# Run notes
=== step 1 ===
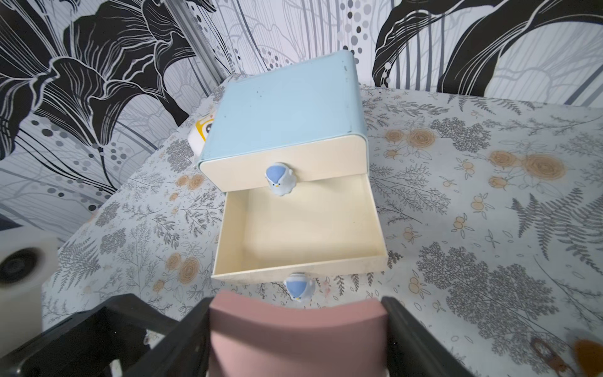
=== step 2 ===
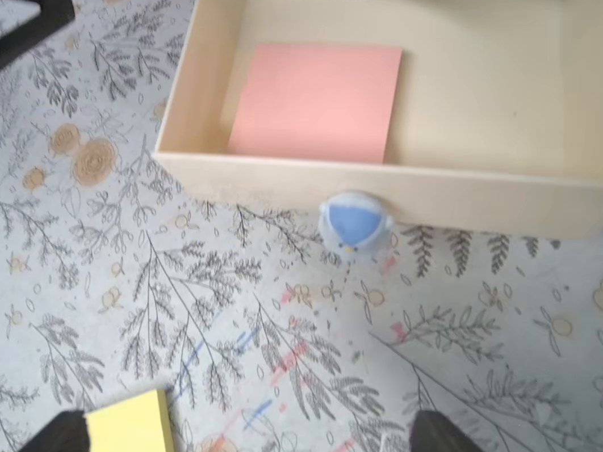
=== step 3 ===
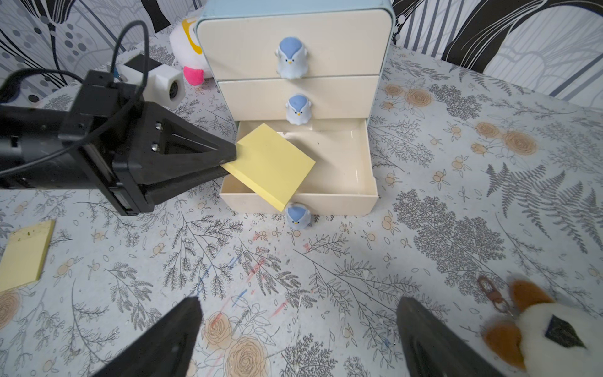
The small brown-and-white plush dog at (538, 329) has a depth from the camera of 0.176 meters.
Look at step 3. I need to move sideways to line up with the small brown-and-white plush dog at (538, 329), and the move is 0.199 meters to the right.
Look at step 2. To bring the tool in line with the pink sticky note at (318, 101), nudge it right.
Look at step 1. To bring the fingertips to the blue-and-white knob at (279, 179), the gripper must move 0.020 meters to the left, 0.005 meters up and 0.121 meters forward.
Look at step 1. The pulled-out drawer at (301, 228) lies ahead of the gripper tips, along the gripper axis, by 0.145 meters.
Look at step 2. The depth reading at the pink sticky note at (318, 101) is 0.190 meters.
